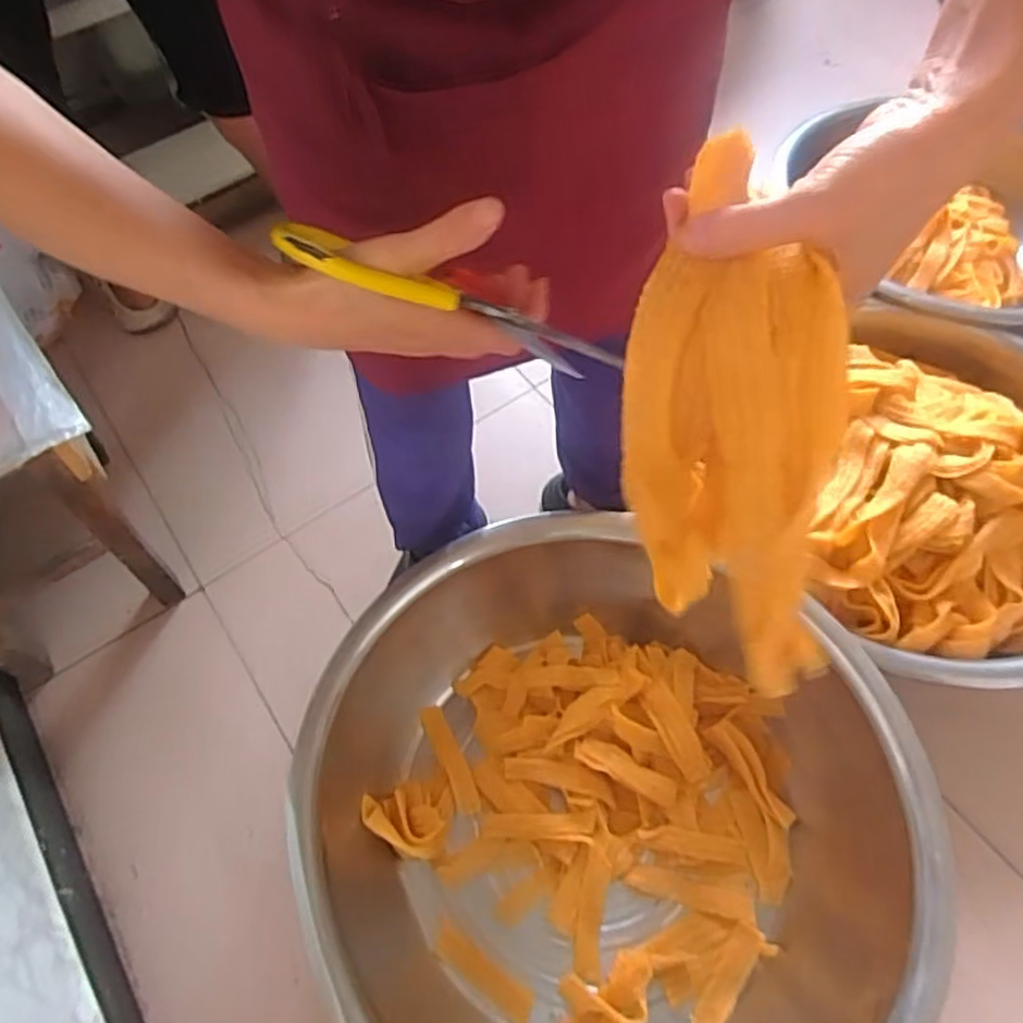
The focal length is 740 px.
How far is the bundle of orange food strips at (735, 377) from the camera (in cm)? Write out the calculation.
Edges: (749, 139), (749, 680)
True size ≈ 24.6 cm
Size in pixels = 680 − 139 = 541 px
Distance from the camera = focal length × true size ÷ size in pixels = 740 × 24.6 ÷ 541 = 33.6 cm
